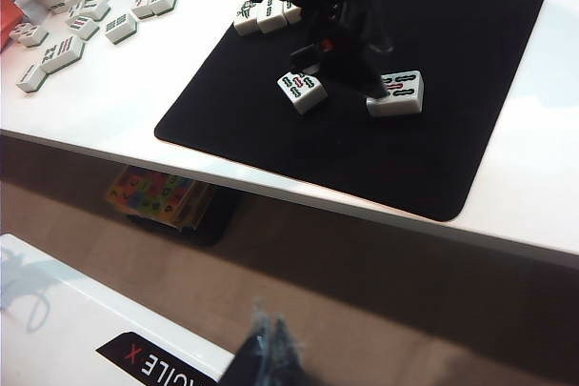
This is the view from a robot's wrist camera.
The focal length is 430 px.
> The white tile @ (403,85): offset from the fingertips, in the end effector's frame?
8.0 cm to the right; 5.5 cm down; 27.8 cm forward.
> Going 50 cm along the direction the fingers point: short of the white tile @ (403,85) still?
No.
